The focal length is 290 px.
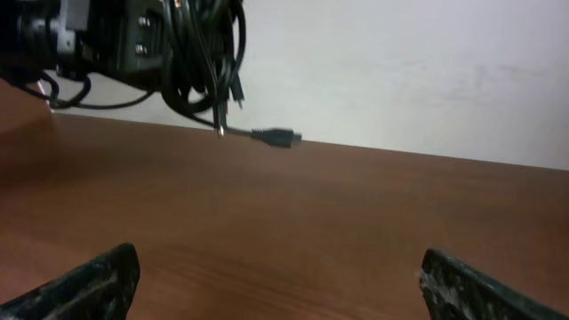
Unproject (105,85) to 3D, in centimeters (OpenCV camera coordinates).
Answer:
(-51.2, -21.1, 82.9)

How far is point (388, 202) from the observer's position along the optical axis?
50.2 cm

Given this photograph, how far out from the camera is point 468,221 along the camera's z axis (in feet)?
1.489

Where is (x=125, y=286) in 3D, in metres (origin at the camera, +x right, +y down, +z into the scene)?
(-0.048, 0.039, 0.087)

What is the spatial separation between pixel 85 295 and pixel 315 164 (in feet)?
1.839

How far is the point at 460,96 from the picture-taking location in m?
0.551

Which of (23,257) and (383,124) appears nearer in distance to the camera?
(23,257)

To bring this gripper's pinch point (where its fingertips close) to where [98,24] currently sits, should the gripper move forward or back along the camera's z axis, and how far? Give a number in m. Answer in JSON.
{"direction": "forward", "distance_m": 0.104}

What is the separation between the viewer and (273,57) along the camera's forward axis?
2.066 ft

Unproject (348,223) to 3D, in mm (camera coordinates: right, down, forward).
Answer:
(107, 104, 464)

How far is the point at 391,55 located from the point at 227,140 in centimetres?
42.0

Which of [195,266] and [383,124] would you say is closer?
[195,266]

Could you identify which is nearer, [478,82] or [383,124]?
[478,82]

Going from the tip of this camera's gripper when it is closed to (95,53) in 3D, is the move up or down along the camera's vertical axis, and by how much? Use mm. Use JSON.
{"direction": "up", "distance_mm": 109}

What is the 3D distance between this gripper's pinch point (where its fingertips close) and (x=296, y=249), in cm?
34.3

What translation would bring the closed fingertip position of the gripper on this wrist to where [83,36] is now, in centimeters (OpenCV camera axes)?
(-13.4, -11.8, 9.8)

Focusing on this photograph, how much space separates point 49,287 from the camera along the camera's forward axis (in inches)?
2.55

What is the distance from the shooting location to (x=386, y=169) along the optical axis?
23.15 inches

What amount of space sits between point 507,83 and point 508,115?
64mm

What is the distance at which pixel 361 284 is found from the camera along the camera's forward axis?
368 millimetres

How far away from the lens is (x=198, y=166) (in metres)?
0.631

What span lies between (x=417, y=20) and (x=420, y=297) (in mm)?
452

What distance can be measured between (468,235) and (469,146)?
0.781 feet

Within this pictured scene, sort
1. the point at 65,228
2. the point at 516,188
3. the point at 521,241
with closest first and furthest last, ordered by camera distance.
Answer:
the point at 521,241 → the point at 65,228 → the point at 516,188

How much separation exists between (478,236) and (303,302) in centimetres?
28.5

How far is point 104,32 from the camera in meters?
0.201

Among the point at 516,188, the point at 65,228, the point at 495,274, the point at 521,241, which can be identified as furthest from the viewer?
the point at 516,188
